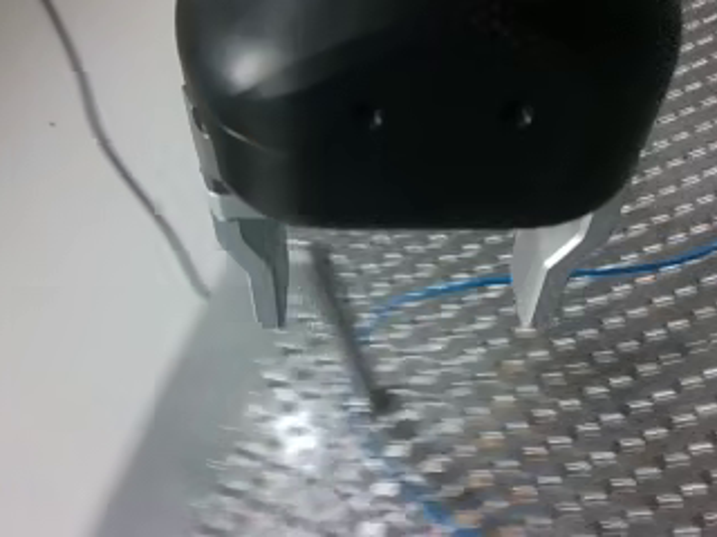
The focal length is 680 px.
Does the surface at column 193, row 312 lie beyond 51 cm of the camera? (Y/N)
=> N
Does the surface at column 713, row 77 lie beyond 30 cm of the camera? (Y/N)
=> Y
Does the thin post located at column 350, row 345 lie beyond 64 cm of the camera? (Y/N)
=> N
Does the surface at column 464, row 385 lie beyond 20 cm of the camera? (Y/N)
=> Y
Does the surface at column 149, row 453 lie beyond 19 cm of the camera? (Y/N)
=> Y
